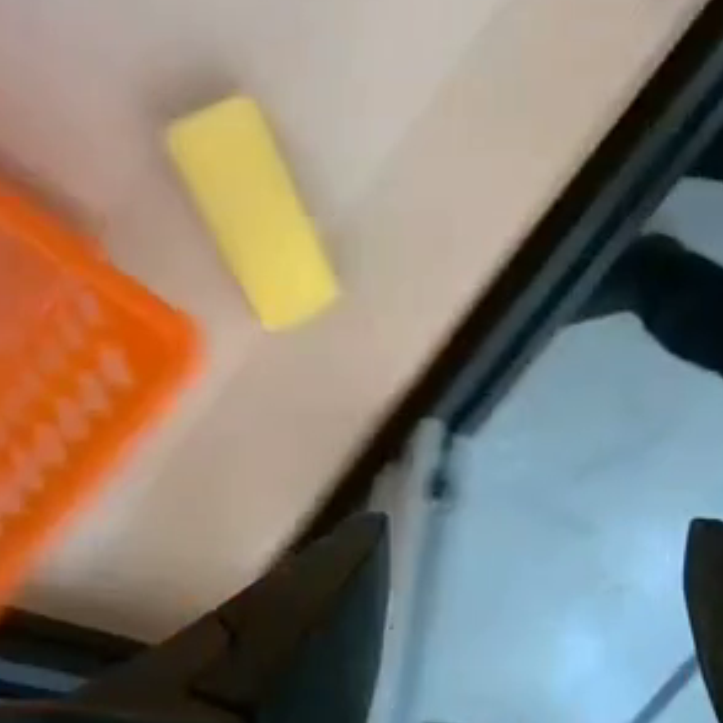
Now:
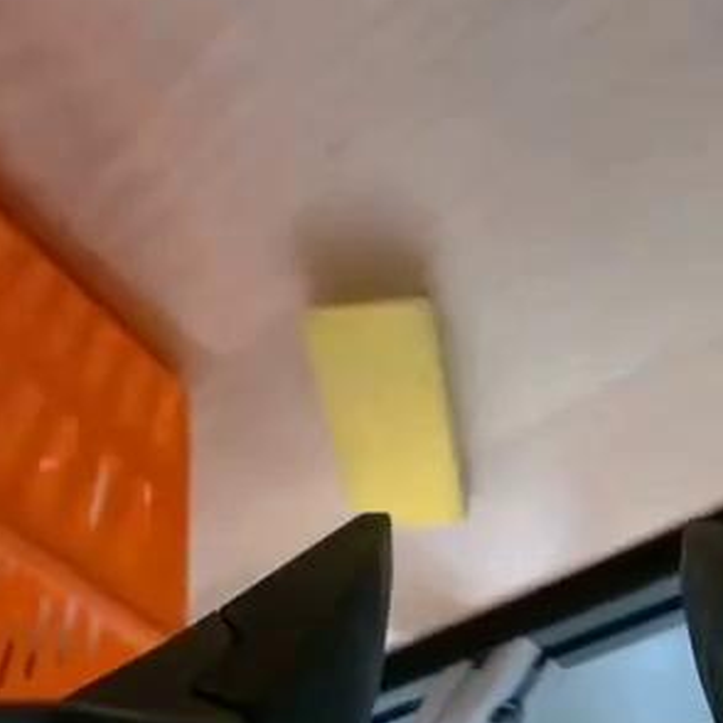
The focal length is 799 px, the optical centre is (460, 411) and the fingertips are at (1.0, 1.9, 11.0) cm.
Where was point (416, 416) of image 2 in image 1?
[277, 212]
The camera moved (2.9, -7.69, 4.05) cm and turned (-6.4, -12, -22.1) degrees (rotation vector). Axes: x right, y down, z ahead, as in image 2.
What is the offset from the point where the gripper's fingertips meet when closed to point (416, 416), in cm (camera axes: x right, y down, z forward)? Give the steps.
Match in image 1: (277, 212)
Lens distortion: small
Without the rotation = (277, 212) rotated by (6.4, 12, 22.1) degrees = (547, 96)
Parallax in y = 96 - 416 = -320 px
Pixels from centre = 96 - 411 = -315 px
Depth = (focal length · move down - pixels from centre · move ahead) / parallax = (799 · (-7.69) - (-315) · 4.05) / (-320) = (-6144.31 - (-1275.75)) / (-320) = -4868.56 / (-320) = 15.2 cm
Right of the camera = (x - centre x) · depth / focal length = (416 - 460) · 15.2 / 799 = -0.8 cm
Down from the camera = (y - centre y) · depth / focal length = (416 - 411) · 15.2 / 799 = 0.1 cm
From the fingertips = (right, down, depth) - fingertips = (-0.8, 0.1, 15.2) - (1.0, 1.9, 11.0) = (-1.8, -1.8, 4.2) cm
Between the fingers? no
